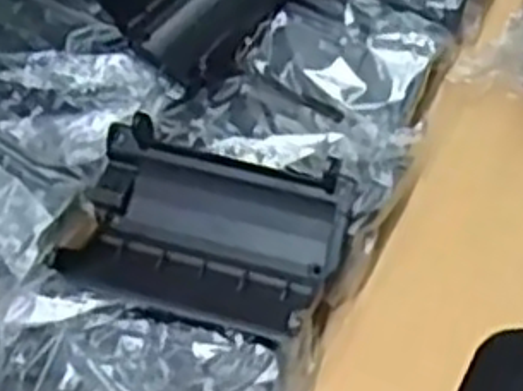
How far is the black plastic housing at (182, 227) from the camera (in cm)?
27.9
